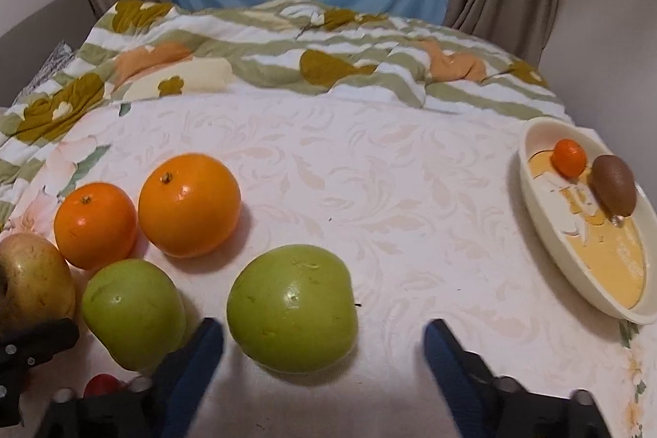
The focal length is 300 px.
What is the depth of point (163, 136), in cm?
22.0
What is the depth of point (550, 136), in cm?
20.1
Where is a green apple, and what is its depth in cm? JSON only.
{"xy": [292, 306], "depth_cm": 10.2}
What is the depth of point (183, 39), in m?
0.61
